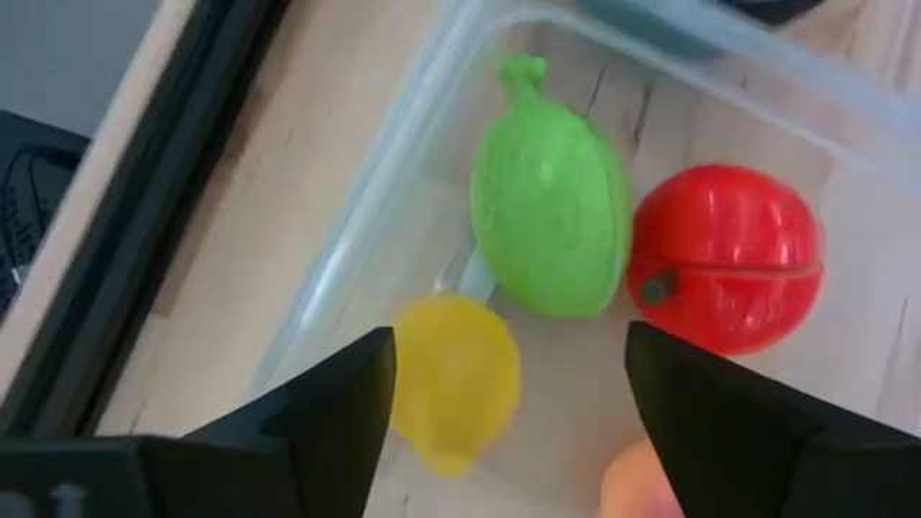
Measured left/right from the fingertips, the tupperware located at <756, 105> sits 10.9 cm right.
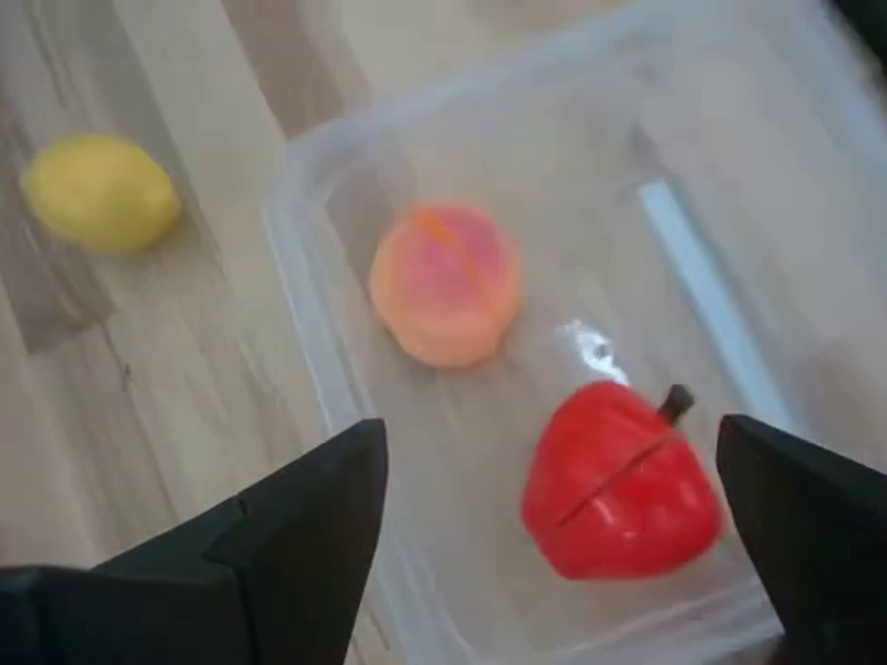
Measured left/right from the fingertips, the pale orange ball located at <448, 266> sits 2.6 cm left.
